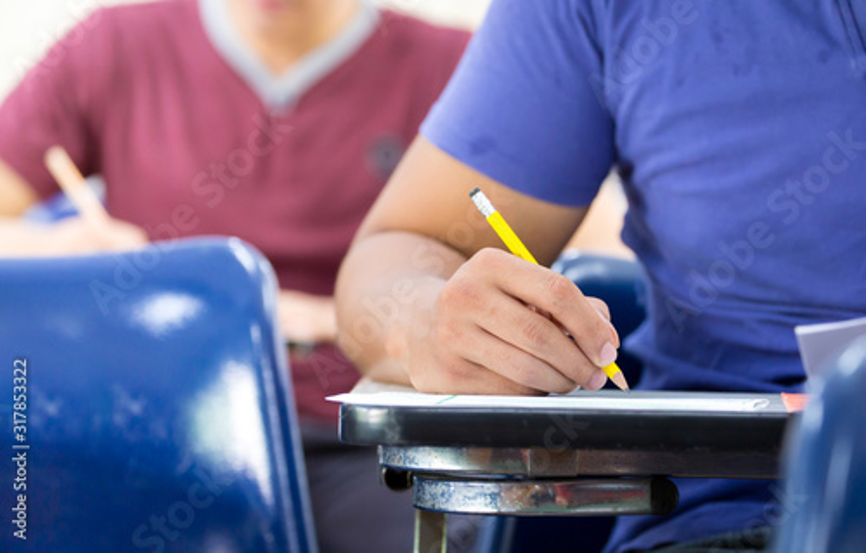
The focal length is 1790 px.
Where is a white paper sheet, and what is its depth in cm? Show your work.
Pixel: (565, 403)
Edge pixels: (329, 399), (769, 403)
Size in pixels = sqrt((769 - 329)**2 + (403 - 399)**2) = 440 px
True size ~ 25.5 cm
Distance = focal length * true size / size in pixels = 1790 * 25.5 / 440 = 103.7 cm
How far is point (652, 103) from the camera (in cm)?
136.5
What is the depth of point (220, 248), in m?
1.475
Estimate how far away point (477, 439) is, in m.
0.985
